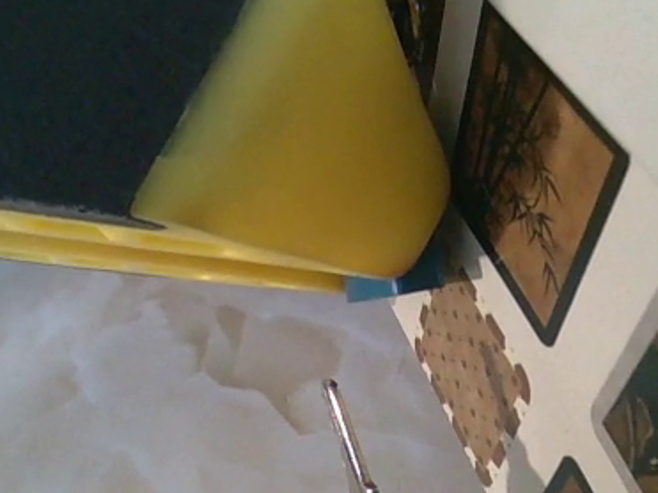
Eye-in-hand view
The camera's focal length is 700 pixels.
- What depth does the camera see point column 162, row 311 at?
(A) 289 mm
(B) 202 mm
- (B) 202 mm
- How far away does point column 410, row 421 sit from the point where this was shot?
(A) 168 mm
(B) 771 mm
(C) 359 mm
(D) 1652 mm
- (A) 168 mm
- Is point column 483, row 7 nearer the camera than point column 13, row 369, or is it the reverse?
(A) point column 13, row 369
(B) point column 483, row 7
- (B) point column 483, row 7
- Point column 614, row 398 and point column 387, row 328: which of them is farther from the lens?
(A) point column 387, row 328
(B) point column 614, row 398
- (A) point column 387, row 328
- From where this photo was taken, how far away is point column 603, row 128?
(A) 60 mm
(B) 14 mm
(C) 29 mm
- (A) 60 mm
- Judging from the image, how far is point column 614, row 398 from point column 483, row 7?
(A) 21 mm
(B) 89 mm
(C) 43 mm
(D) 10 mm
- (C) 43 mm
- Calculate the distance from point column 162, row 311 to point column 410, row 421.
(A) 204 mm
(B) 127 mm
(C) 49 mm
(D) 79 mm
- (D) 79 mm
